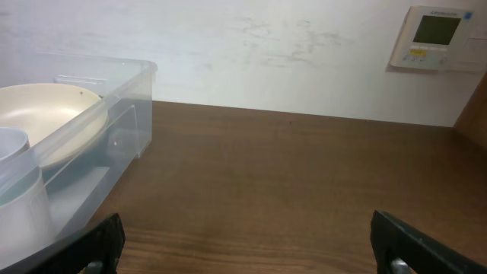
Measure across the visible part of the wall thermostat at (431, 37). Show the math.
Actual size ≈ 13.5 cm
Opposite edges: (400, 35), (465, 41)
Size in pixels = √((465 − 400)² + (41 − 35)²) = 65 px
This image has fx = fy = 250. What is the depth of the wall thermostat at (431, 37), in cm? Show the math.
Depth = focal length × actual size / size in pixels = 250 × 13.5 / 65 = 51.9 cm
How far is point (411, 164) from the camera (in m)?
0.464
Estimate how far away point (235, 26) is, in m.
0.524
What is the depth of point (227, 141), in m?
0.476
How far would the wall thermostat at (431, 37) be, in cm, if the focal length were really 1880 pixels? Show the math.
Depth = focal length × actual size / size in pixels = 1880 × 13.5 / 65 = 390.5 cm
